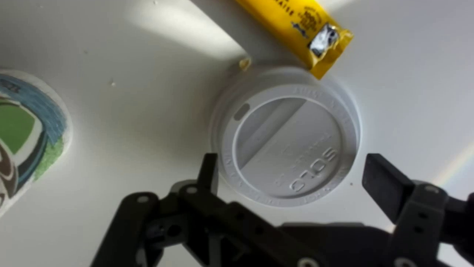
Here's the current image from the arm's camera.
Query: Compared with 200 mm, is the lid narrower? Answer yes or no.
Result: Yes.
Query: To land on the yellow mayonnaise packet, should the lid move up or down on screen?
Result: Up.
